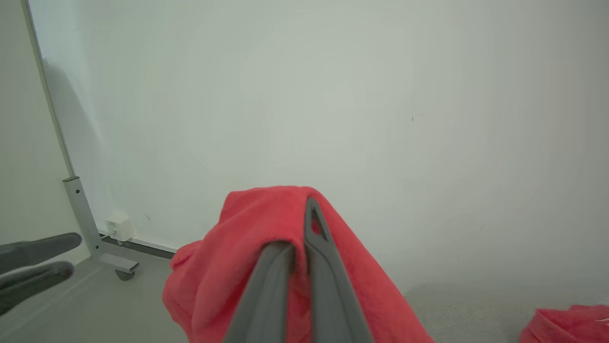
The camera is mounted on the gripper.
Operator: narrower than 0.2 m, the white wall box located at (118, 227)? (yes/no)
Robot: yes
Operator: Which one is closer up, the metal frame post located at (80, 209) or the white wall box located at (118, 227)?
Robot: That's the metal frame post.
